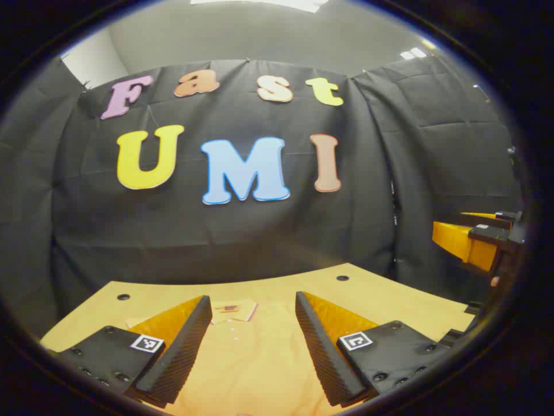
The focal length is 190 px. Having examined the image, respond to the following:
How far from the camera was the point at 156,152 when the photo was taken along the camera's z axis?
17.03 inches

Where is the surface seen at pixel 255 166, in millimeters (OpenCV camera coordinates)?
(-58, -133, 509)

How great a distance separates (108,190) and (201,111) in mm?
415

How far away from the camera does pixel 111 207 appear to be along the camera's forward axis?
0.398 m

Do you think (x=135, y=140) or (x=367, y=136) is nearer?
(x=135, y=140)

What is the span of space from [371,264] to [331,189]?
380mm

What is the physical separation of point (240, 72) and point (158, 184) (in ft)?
1.763

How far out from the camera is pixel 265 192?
514mm

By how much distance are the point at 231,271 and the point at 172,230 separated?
218mm

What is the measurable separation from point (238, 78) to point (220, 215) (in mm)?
547

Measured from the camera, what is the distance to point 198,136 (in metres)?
0.468

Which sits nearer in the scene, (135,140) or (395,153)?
(135,140)

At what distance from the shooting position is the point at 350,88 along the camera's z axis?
2.086 feet

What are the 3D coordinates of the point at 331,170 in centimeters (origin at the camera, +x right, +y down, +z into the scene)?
(18.2, -13.8, 57.9)

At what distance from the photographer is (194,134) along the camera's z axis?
1.521 feet

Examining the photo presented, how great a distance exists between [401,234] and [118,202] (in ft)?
3.439

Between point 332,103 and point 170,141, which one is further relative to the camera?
point 332,103

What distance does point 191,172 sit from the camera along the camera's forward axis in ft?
1.528

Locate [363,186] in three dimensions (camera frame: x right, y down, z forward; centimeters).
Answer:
(31.5, -8.6, 61.6)

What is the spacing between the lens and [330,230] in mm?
580

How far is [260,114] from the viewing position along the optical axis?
521mm
